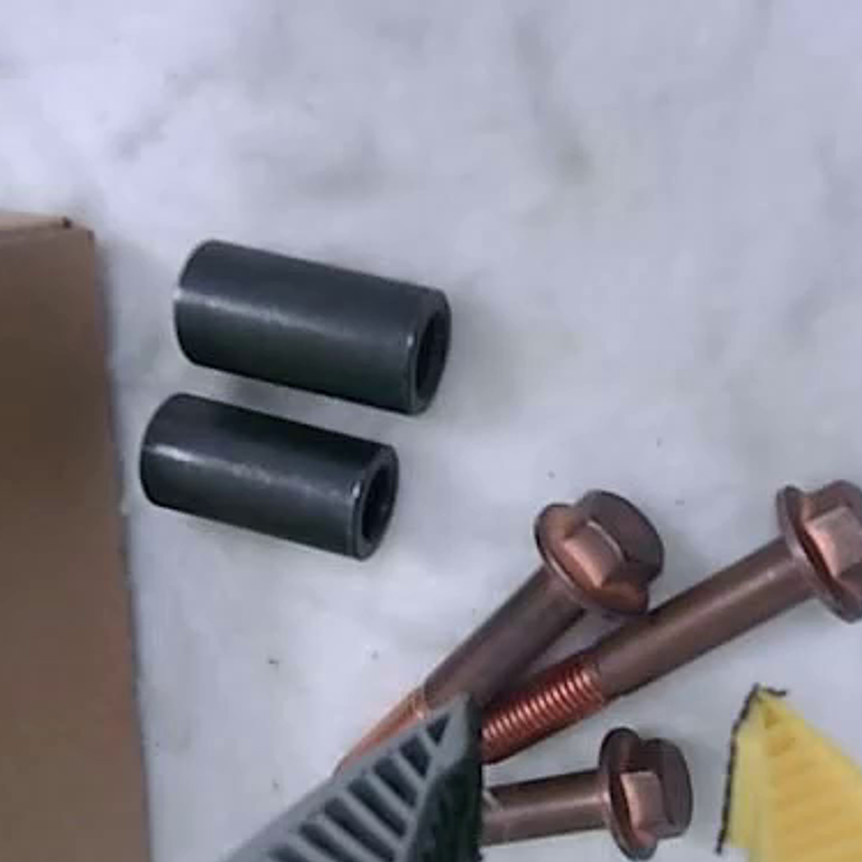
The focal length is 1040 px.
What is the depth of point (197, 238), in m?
0.166
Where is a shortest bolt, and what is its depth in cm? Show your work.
Position in the image: (634, 796)
Endpoints: (522, 783), (691, 801)
Size in pixels = sqrt((691 - 522)^2 + (801 - 783)^2) = 170 px
Real size ≈ 3.1 cm
Depth = focal length * real size / size in pixels = 1040 * 3.1 / 170 = 19.0 cm
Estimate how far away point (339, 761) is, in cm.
20.5
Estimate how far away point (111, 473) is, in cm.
18.7
